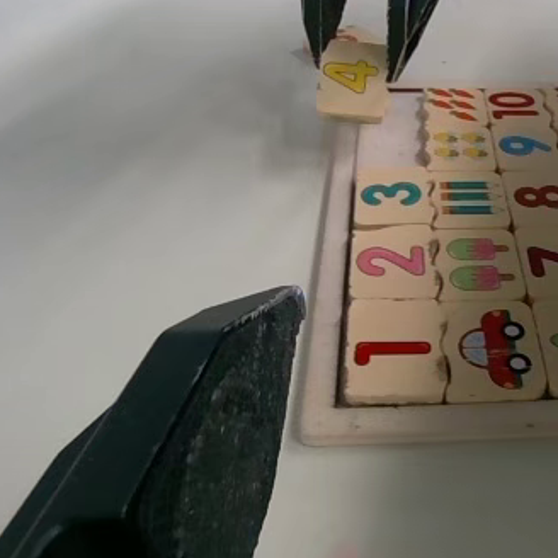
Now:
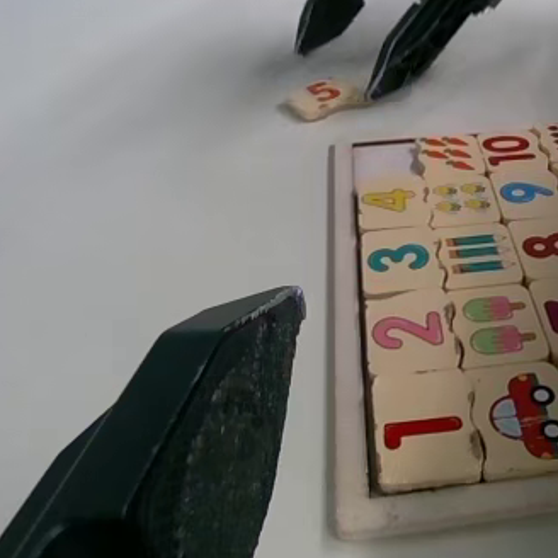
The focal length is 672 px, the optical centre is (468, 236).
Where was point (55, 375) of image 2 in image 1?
[52, 272]
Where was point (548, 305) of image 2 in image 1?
[531, 250]
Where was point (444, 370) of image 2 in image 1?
[421, 299]
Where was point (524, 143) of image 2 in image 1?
[530, 101]
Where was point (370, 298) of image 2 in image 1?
[358, 228]
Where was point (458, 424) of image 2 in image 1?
[427, 349]
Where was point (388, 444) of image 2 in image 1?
[357, 361]
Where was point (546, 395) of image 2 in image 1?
[517, 331]
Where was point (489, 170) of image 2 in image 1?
[491, 123]
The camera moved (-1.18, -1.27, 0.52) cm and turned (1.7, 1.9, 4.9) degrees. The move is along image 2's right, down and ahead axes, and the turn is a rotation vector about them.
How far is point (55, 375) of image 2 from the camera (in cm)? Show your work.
In image 1: (52, 272)
Lens distortion: too large to triangulate
Depth: about 19.6 cm
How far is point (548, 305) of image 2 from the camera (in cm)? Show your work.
In image 1: (531, 250)
Lens distortion: small
With the camera's turn undone = (531, 250) rotated by (-1.7, -1.9, -4.9) degrees = (510, 265)
Parallax in y = 265 - 305 = -40 px
Pixels from centre = 265 - 236 = 29 px
Depth = (focal length * move down - pixels from centre * move ahead) / parallax = (672 * (-1.27) - 29 * 0.52) / (-40) = (-853.44 - 15.08) / (-40) = -868.52 / (-40) = 21.7 cm
